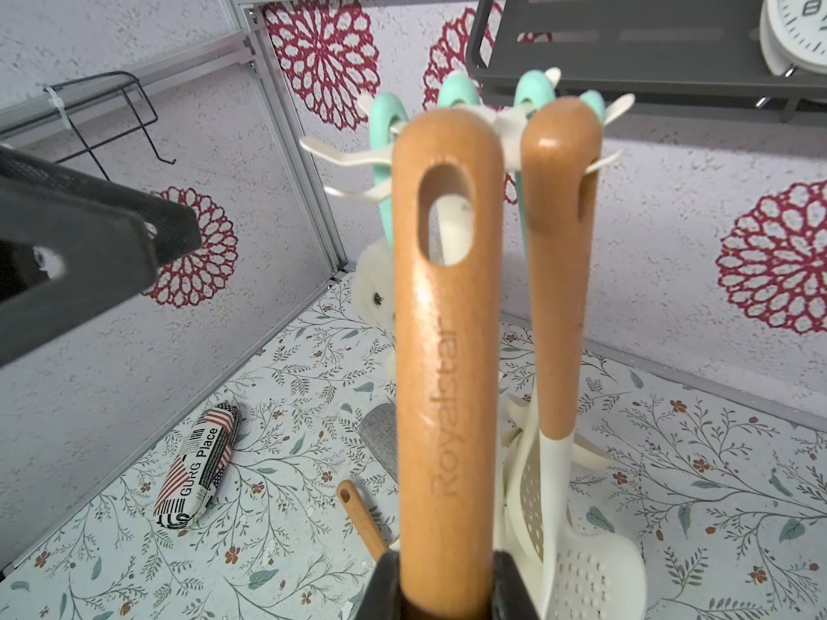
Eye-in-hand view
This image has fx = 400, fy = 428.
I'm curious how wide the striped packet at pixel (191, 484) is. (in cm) 6 cm.
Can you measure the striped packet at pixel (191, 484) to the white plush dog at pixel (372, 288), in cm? 32 cm.
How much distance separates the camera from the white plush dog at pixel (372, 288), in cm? 45 cm.
